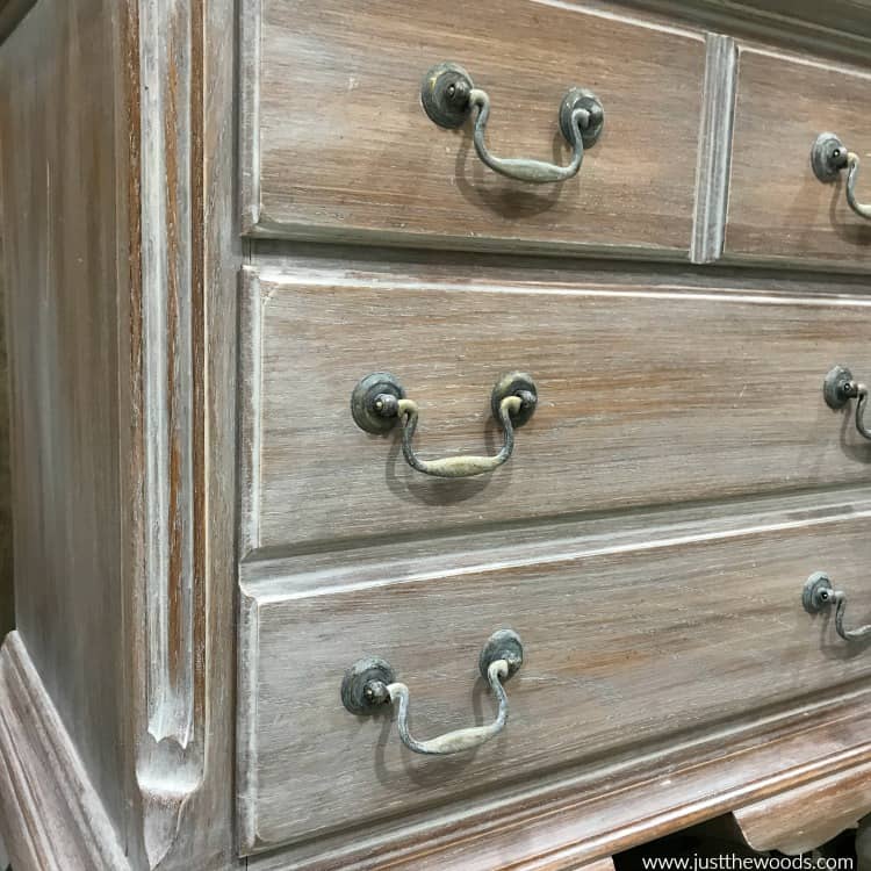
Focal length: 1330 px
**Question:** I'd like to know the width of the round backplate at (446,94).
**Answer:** around 3.4 cm

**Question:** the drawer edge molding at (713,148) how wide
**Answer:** around 1.8 cm

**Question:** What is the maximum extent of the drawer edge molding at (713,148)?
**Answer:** around 13.5 cm

